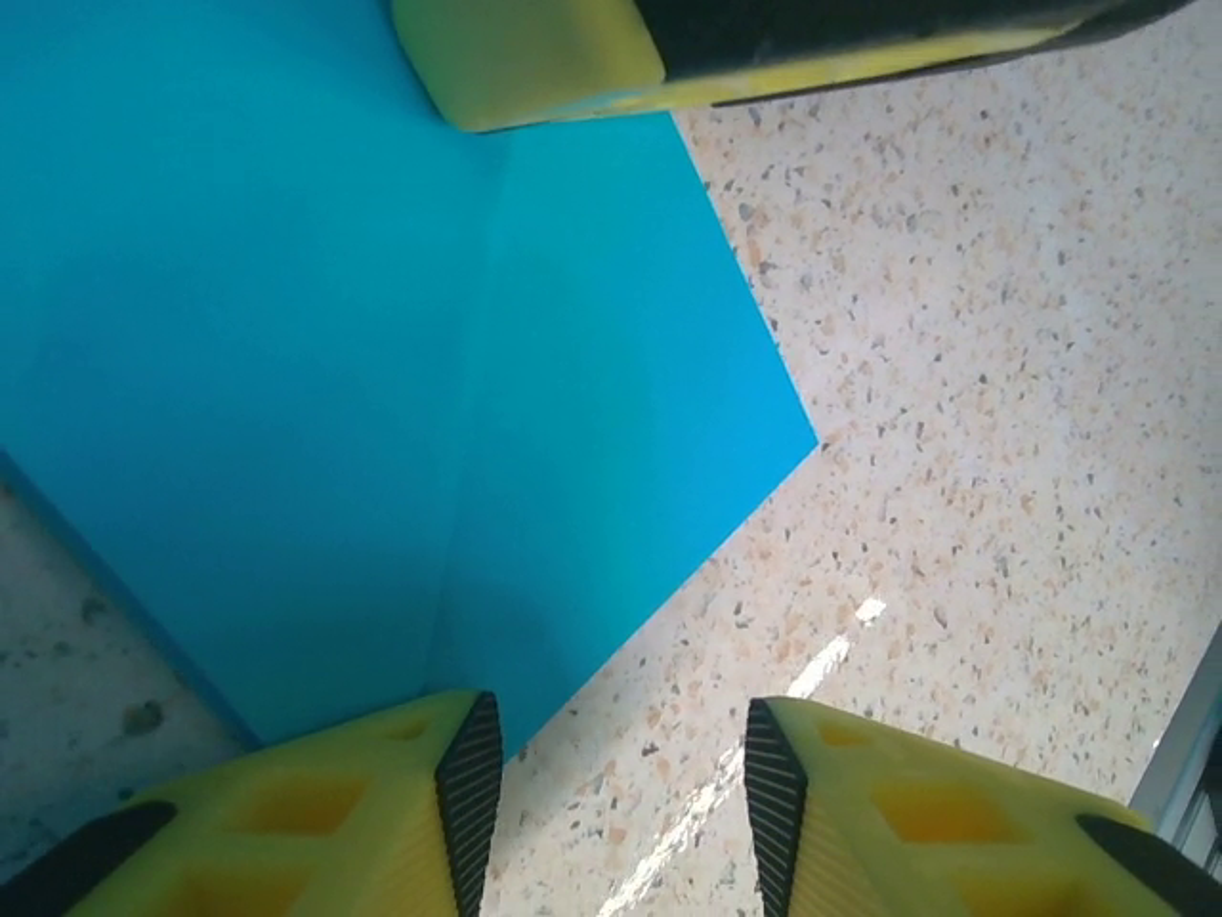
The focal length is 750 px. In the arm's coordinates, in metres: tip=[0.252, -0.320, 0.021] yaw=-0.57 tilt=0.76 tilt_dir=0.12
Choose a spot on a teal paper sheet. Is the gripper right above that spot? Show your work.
Teal paper sheet: pixel (392, 400)
Going straight down, the gripper lands at: (572, 704)
Error right in the picture ≈ -0.025 m
Error up in the picture ≈ 0.041 m
Picture right, in the arm's axes = (cos(yaw), sin(yaw)) = (cos(-0.57), sin(-0.57)) = (0.842, -0.540)
Picture up, in the arm's axes = (-sin(yaw), cos(yaw)) = (0.540, 0.842)
Move = error right × picture right + error up × picture up = -0.025 × (0.842, -0.540) + 0.041 × (0.540, 0.842) = (0.001, 0.048) m
Target = tip + move = (0.252, -0.320) + (0.001, 0.048) = (0.253, -0.272) m
Length of the move = √(0.001² + 0.048²) = 0.048 m
Lined up (within 0.02 m)? 0.048 ≥ 0.02, so no
